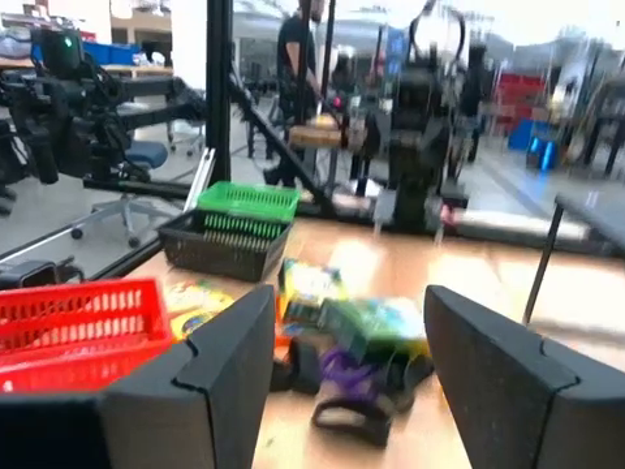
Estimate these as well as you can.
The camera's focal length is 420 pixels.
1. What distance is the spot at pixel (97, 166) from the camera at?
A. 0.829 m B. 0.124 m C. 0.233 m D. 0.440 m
A.
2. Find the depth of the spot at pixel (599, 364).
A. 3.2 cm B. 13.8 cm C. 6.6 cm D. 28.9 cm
C.
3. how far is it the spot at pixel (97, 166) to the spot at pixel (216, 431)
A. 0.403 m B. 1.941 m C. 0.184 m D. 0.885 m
D.
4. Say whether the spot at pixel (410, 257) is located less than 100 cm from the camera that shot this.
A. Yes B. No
A.
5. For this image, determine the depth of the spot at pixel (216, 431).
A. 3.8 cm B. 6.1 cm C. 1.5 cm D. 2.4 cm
B.
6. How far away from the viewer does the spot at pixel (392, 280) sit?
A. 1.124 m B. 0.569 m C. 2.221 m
B.
